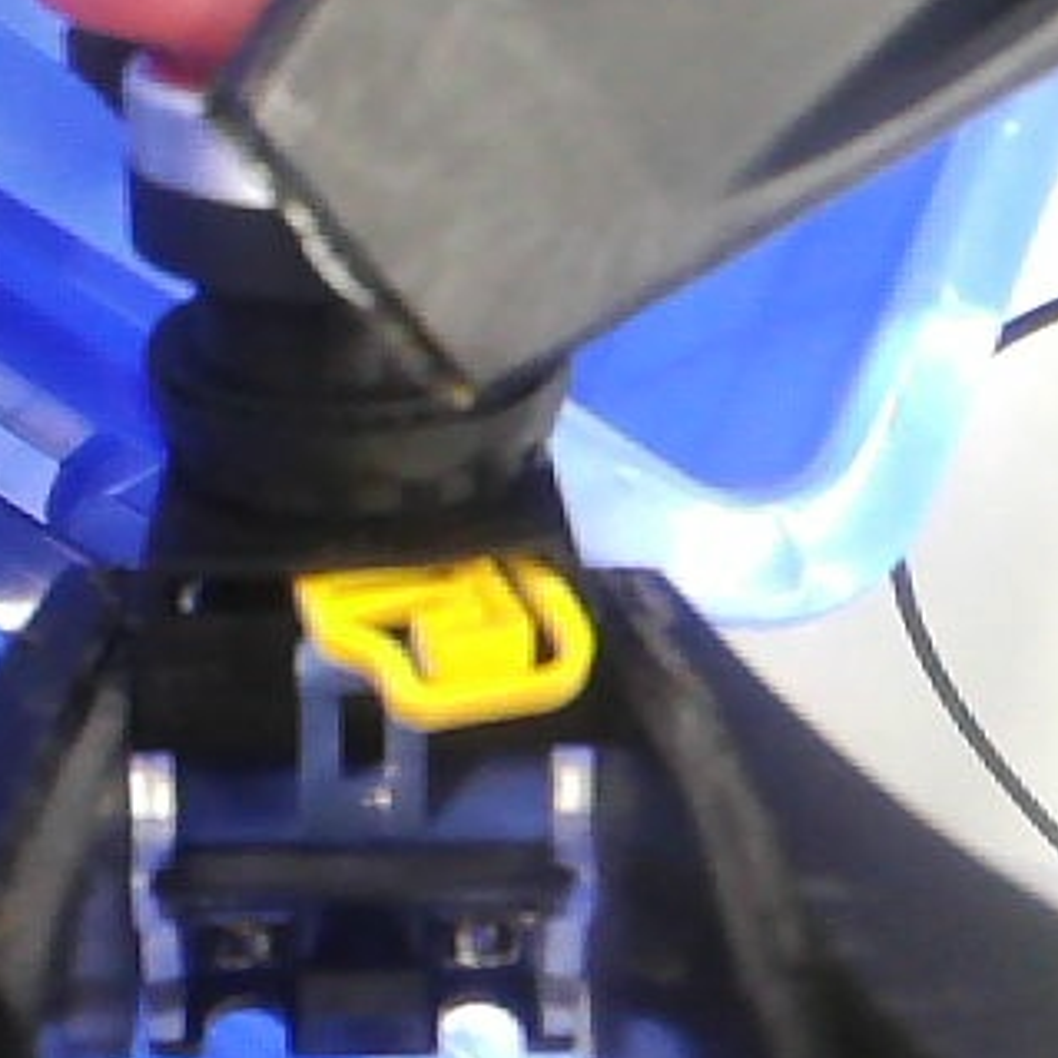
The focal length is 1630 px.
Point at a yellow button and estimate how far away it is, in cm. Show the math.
Position in the image: (462, 641)
Endpoints: (329, 656), (593, 630)
Size in pixels = √((593 − 329)² + (656 − 630)²) = 265 px
Actual size ≈ 1.7 cm
Distance from the camera = focal length × actual size / size in pixels = 1630 × 1.7 / 265 = 10.5 cm
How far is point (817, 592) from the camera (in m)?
0.185
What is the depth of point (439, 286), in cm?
11.9
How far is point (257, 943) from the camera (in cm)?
10.9
